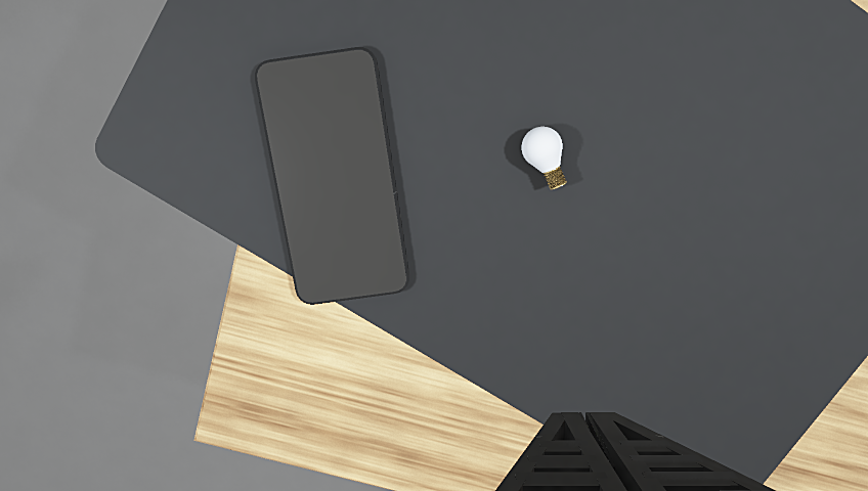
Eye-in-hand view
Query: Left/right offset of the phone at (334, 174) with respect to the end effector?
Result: 3.8 in to the left
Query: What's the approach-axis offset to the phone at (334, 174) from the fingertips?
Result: roughly 10.3 in
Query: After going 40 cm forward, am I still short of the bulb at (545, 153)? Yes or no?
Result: no
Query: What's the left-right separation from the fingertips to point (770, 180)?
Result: 7.4 in to the right
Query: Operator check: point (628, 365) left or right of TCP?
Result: right
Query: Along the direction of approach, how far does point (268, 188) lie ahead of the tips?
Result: roughly 10.6 in
